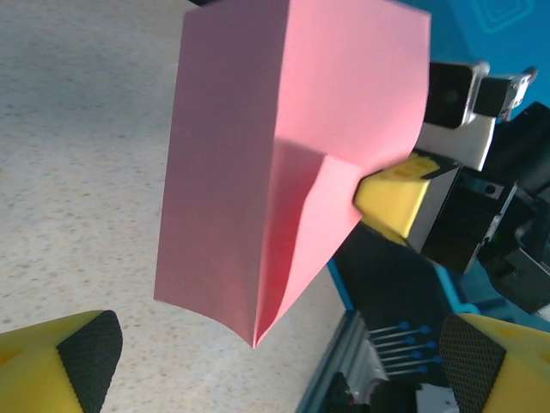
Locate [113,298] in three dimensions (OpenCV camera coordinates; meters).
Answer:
(-0.148, 0.085, 0.305)

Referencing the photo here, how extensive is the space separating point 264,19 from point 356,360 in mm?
695

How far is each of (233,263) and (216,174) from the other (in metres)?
0.04

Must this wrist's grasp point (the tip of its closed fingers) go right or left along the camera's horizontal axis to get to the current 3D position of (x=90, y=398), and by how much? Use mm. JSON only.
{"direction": "left", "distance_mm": 46}

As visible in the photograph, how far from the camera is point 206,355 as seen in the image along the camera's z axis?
1.215ft

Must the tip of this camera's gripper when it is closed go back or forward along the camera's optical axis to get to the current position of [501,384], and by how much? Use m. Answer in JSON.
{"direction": "back", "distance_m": 0.024}

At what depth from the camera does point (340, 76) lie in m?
0.17

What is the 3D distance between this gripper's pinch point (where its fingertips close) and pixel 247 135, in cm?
9.2

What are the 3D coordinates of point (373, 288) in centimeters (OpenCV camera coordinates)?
(22.9, 19.2, 77.7)

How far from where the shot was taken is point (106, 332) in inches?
3.42

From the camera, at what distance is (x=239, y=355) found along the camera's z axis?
41.4cm

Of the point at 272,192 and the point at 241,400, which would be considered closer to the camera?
the point at 272,192

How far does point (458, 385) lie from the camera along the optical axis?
84 millimetres

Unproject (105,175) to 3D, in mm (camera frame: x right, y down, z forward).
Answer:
(-176, -32, 345)

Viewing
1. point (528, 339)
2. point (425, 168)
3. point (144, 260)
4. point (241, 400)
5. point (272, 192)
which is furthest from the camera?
point (241, 400)

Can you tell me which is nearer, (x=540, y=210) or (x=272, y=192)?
(x=272, y=192)

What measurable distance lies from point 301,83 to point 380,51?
2.23 inches

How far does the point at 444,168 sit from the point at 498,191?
4.5cm

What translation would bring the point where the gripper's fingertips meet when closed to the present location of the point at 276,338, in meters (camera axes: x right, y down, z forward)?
(0.001, 0.160, 0.396)

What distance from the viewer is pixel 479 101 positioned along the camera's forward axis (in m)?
0.21

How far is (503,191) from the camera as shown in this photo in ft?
0.69

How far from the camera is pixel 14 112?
0.29m

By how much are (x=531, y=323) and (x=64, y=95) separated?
0.76m

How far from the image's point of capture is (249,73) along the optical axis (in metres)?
0.15

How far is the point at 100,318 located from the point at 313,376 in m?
0.52

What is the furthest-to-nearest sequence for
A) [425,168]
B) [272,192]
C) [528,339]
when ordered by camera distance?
[425,168], [272,192], [528,339]

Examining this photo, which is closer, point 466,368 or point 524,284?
point 466,368
